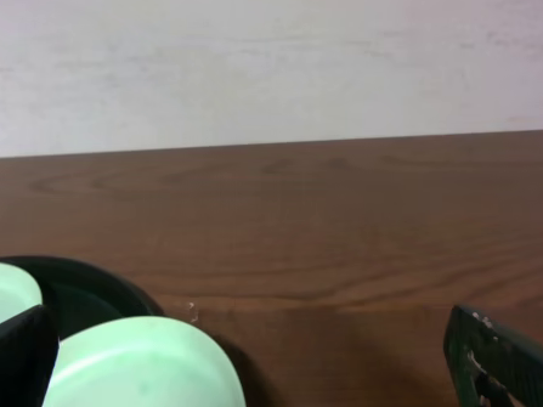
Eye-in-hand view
- Estimate depth: the black tray at (86, 294). Measure in m. Round it. Answer in a sentence.
- From the look of it, the black tray at (86, 294) is 0.34 meters from the camera.
- Looking at this photo, would you say the spot at pixel (278, 158) is nearer to the camera than the spot at pixel (321, 322)?
- no
- Can you tell how far the spot at pixel (56, 395) is from the camera? Measure in m. Round it. Answer in a sentence.
- The estimated depth of the spot at pixel (56, 395) from the camera is 0.24 meters.
- Could you figure out which of the spot at pixel (73, 277) and the spot at pixel (286, 130) is farther away? Answer in a sentence.
- Of the spot at pixel (73, 277) and the spot at pixel (286, 130), the one sitting further away is the spot at pixel (286, 130).
- What depth does the camera see the spot at pixel (340, 69) at? Measure in m. Round it. Answer in a sentence.
- The camera is separated from the spot at pixel (340, 69) by 0.55 meters.
- Say whether the spot at pixel (531, 140) is located less than 0.3 meters from the camera that shot this.
- no
